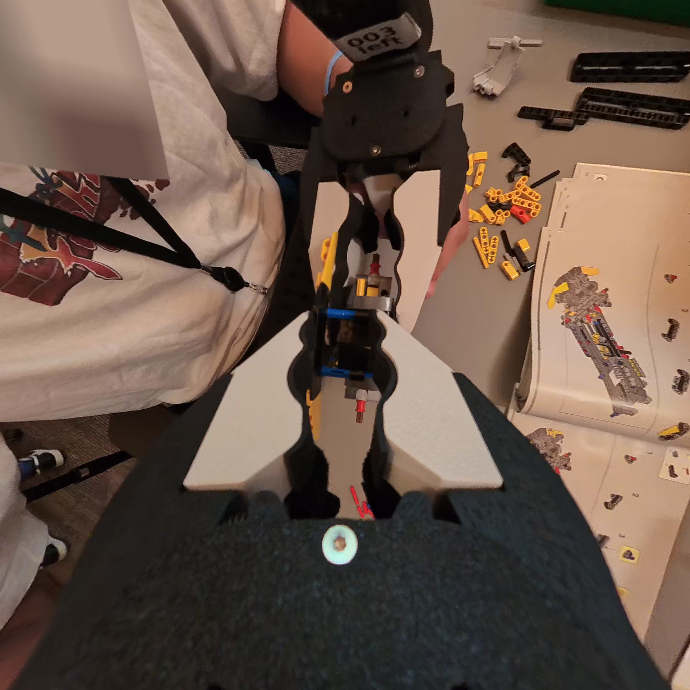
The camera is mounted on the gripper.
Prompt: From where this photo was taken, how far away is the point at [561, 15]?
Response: I'd say 0.320 m.

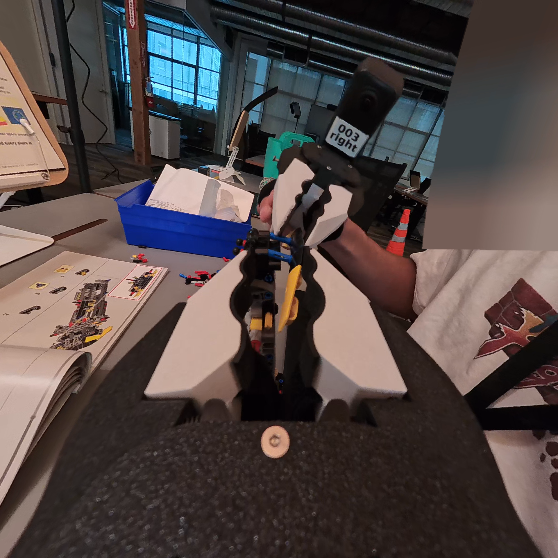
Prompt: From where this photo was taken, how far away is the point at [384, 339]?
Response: I'd say 0.079 m.

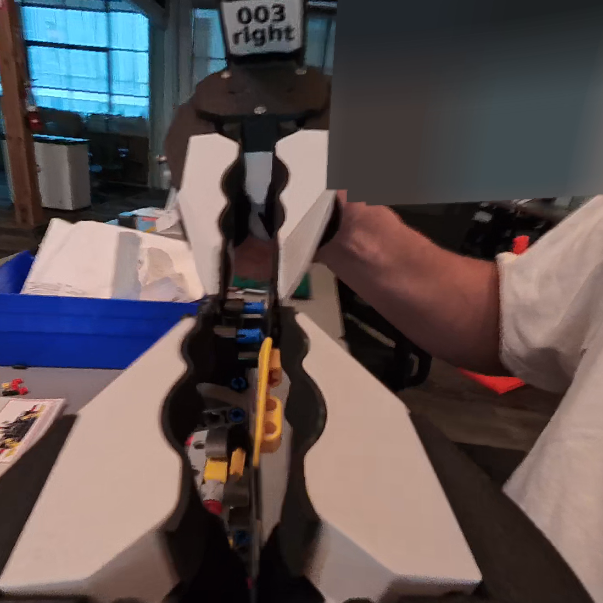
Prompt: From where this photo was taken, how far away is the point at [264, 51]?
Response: I'd say 0.262 m.

